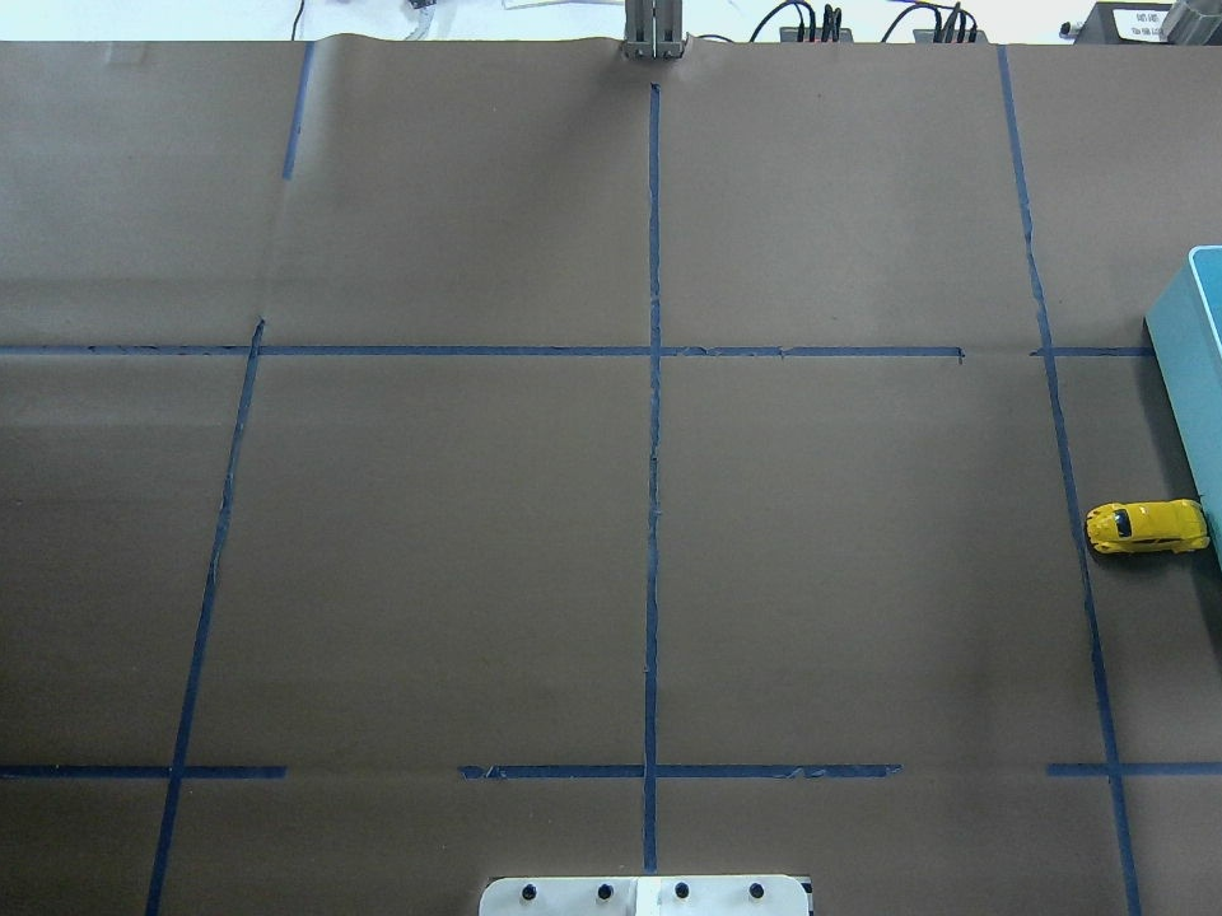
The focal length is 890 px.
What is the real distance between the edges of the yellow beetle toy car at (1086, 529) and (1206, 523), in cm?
10.7
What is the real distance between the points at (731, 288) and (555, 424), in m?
0.234
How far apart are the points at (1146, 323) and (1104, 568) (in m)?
0.264
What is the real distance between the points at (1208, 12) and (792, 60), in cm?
51.6
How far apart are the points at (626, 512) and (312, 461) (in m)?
0.306
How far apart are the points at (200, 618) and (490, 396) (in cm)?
32.9
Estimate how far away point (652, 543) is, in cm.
82.7
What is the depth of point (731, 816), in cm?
74.2
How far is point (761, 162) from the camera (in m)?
0.983
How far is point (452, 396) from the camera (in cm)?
88.3
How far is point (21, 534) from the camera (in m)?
0.823
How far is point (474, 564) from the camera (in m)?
0.821
